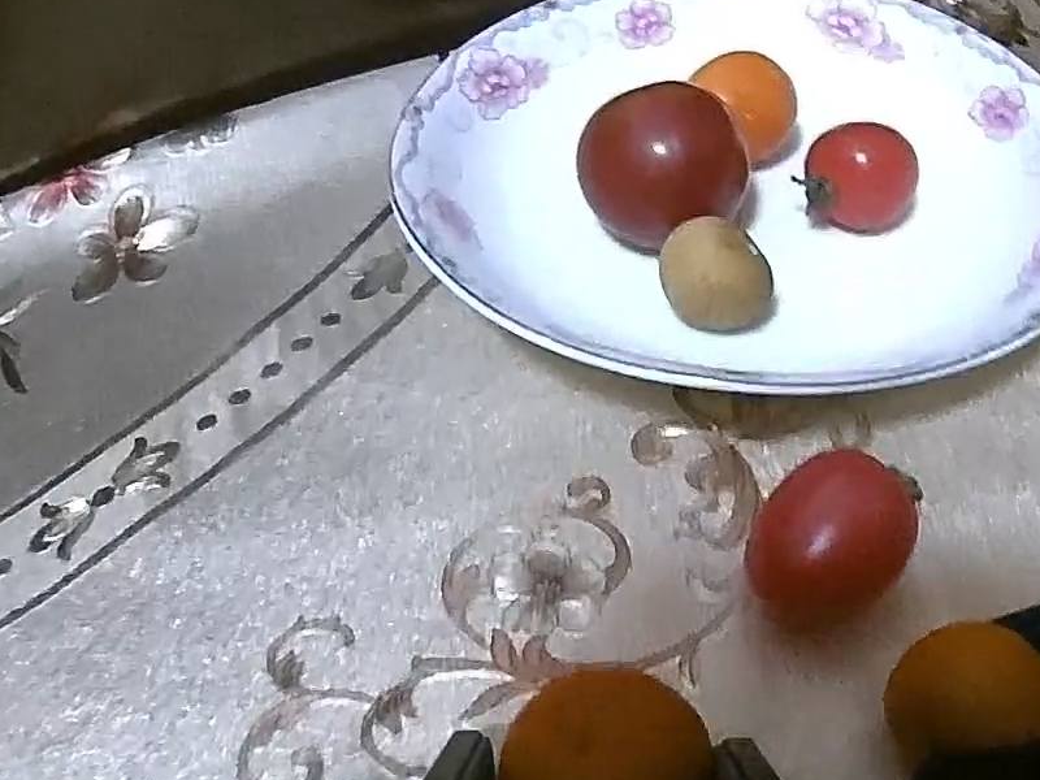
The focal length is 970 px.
What is the depth value of the dark tomato at (661,155)? Roughly is fine. Answer in a sentence.
The z-distance from the camera to the dark tomato at (661,155) is 21 centimeters.
